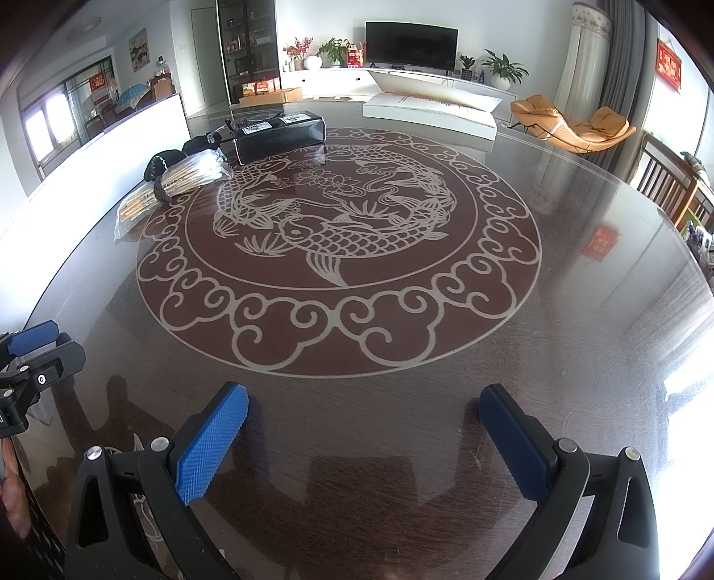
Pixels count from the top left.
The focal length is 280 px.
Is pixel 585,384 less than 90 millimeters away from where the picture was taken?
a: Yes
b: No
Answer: b: No
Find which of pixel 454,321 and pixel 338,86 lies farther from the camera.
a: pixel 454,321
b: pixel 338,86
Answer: b: pixel 338,86
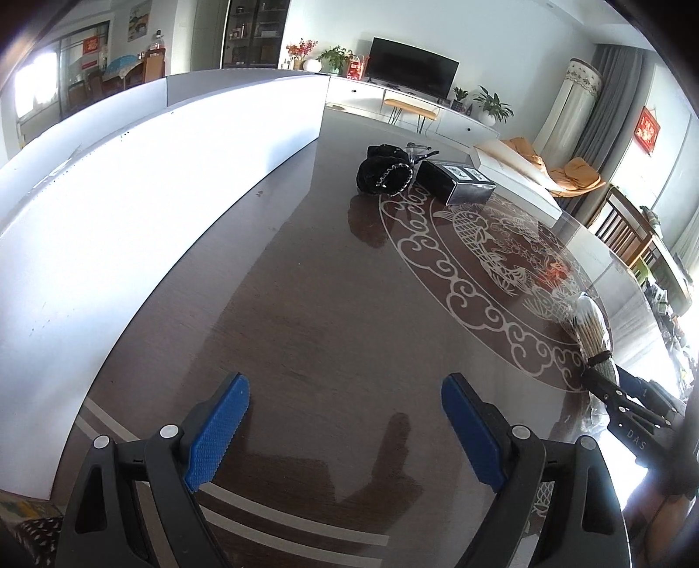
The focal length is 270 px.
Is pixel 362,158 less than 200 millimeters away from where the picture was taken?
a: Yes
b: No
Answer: b: No
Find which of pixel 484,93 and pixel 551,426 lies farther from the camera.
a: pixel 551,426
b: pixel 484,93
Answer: b: pixel 484,93
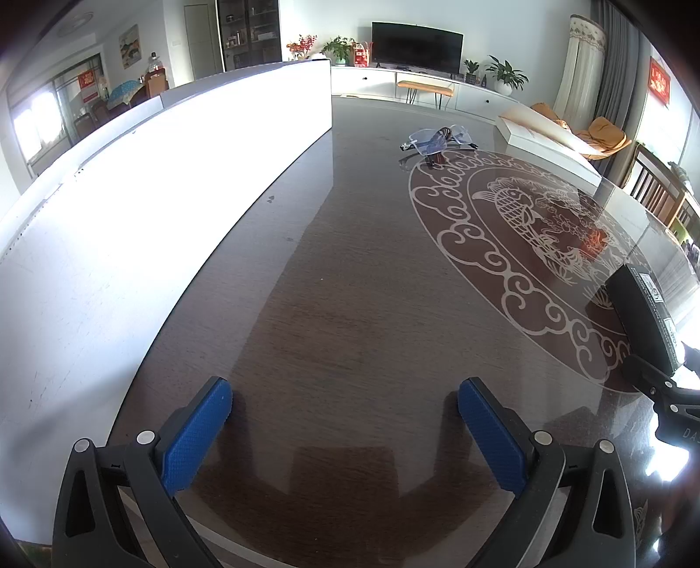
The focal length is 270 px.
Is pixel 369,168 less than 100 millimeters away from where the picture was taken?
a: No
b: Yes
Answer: a: No
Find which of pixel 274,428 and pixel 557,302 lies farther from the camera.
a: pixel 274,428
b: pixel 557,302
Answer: b: pixel 557,302
